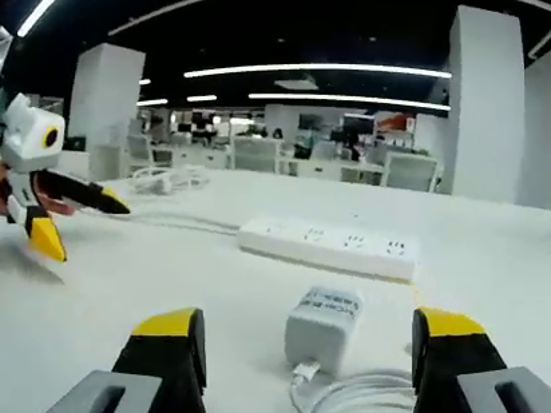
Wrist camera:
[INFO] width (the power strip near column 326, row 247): 5.3 cm
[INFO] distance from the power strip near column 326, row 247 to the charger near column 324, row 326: 16.0 cm
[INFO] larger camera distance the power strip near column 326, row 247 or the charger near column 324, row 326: The power strip
